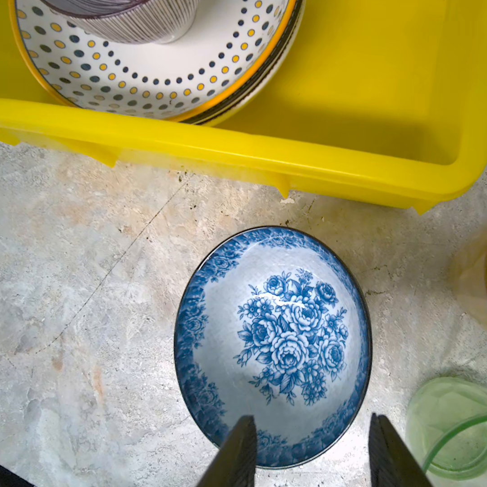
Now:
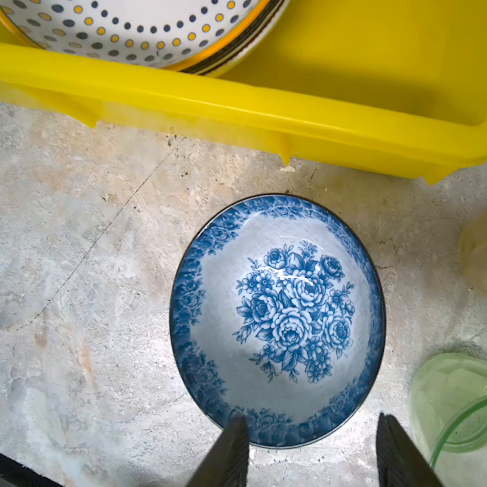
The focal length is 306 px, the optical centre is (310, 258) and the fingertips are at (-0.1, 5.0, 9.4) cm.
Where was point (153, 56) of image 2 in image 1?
[166, 105]
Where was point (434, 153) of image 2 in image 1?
[413, 189]
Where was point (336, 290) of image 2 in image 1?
[331, 315]
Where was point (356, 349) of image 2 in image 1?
[348, 372]
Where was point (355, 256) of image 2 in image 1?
[344, 283]
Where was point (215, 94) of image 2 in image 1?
[218, 142]
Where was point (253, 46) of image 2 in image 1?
[255, 93]
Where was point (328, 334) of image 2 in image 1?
[323, 357]
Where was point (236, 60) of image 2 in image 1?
[240, 106]
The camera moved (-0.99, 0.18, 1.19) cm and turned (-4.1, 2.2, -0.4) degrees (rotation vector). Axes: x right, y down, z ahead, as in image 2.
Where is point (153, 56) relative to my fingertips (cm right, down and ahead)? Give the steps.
In image 1: (166, 105)
Lens distortion: small, but non-square pixels can throw off triangulation
Depth ≈ 19.5 cm
Right of the camera ≈ -10.1 cm
Down from the camera ≈ -12.1 cm
Offset = (right, down, depth) - fingertips = (-10.1, -12.1, 19.5) - (-0.1, 5.0, 9.4) = (-10.0, -17.1, 10.1) cm
Between the fingers? no
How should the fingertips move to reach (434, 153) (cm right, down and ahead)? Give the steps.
In image 1: (413, 189)
Lens distortion: small
With the camera's turn undone = (413, 189) rotated by (4.1, -2.2, 0.4) degrees = (402, 167)
Shift in x = 402 - 434 = -32 px
Pixels from centre = 402 - 310 = 92 px
Depth = (focal length · move right - pixels from centre · move ahead) / shift = (306 · (-0.99) - 92 · 1.19) / (-32) = (-302.94 - 109.48) / (-32) = -412.42 / (-32) = 12.9 cm
Right of the camera ≈ 5.2 cm
Down from the camera ≈ -4.2 cm
Offset = (right, down, depth) - fingertips = (5.2, -4.2, 12.9) - (-0.1, 5.0, 9.4) = (5.3, -9.2, 3.5) cm
Between the fingers? no
